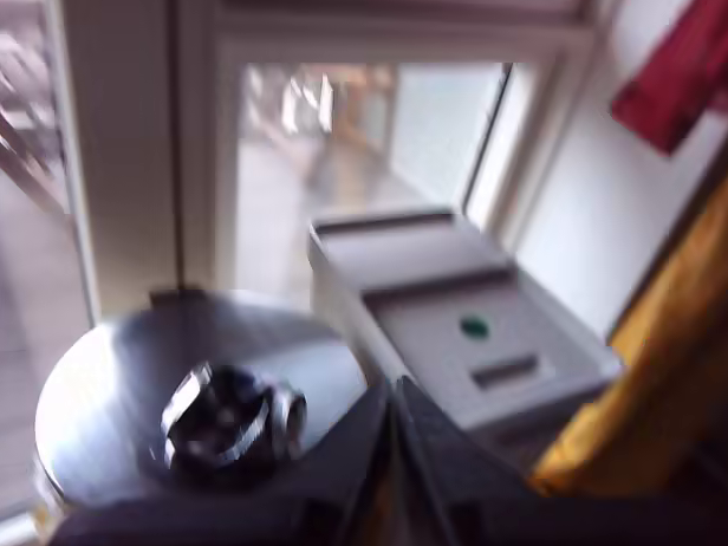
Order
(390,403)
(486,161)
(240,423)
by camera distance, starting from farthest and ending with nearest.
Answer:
(486,161) > (240,423) > (390,403)

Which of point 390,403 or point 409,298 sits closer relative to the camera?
point 390,403

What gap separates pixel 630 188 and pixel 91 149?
33.64 inches

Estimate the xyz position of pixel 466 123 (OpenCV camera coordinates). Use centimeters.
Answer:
(18.4, -27.0, 96.4)

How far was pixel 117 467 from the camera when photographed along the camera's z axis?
0.443 m

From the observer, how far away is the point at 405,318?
65.1 cm

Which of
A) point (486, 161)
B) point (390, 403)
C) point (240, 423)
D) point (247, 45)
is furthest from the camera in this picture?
point (486, 161)

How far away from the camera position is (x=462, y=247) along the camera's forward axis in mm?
816

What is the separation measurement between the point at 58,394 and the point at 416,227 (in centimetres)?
53.3

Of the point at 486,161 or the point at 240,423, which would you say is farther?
the point at 486,161

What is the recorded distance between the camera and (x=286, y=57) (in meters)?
0.666

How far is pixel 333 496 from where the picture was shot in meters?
0.078

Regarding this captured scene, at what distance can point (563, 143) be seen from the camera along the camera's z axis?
105.6 cm

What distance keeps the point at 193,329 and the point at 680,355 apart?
688 millimetres

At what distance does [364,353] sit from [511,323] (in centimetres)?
19.8

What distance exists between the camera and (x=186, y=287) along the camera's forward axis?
0.740m

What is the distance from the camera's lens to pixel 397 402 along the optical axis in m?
0.116

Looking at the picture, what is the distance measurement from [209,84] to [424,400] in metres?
0.576

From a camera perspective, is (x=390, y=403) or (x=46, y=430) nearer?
(x=390, y=403)

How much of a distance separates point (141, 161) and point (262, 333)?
23.8 centimetres

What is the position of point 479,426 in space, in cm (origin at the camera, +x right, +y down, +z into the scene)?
(11.2, 15.0, 51.7)

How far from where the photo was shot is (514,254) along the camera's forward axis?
3.991 ft

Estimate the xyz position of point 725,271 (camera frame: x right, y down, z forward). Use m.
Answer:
(0.491, -0.002, 0.718)
